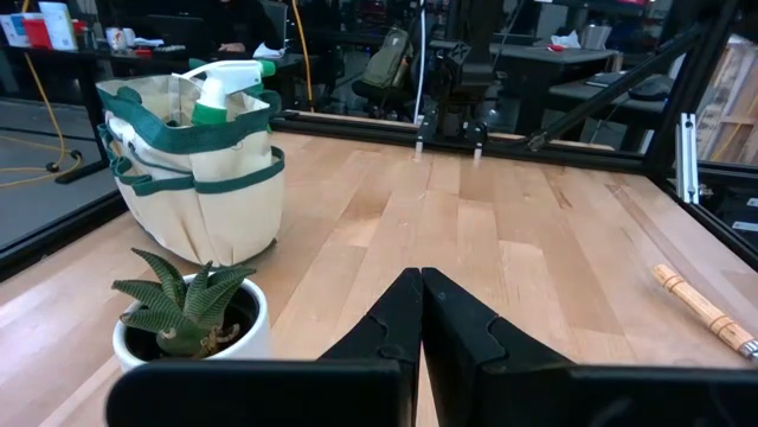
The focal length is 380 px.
If the picture were rotated 90 degrees clockwise, would the pale wooden handle at pixel [719, 322] appear above or below the bottle at pixel [232, 76]?
below
In a mirror-image copy of this photo, is the pale wooden handle at pixel [719, 322] to the left or right of the bottle at pixel [232, 76]?
left
